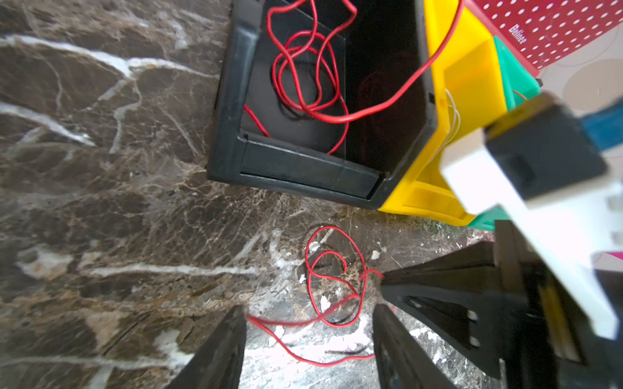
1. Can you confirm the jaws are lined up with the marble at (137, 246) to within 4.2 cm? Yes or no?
No.
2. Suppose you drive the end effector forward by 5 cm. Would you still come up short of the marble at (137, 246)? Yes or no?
No.
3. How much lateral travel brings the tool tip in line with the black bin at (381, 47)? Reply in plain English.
5.7 cm right, roughly.
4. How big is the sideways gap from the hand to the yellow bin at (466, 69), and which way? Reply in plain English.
Something like 16.5 cm right.
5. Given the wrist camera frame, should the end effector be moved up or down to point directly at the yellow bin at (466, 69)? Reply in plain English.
The answer is up.
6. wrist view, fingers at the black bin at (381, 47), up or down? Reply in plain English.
Should be up.
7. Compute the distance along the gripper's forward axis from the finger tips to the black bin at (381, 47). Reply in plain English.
13.7 cm or so.
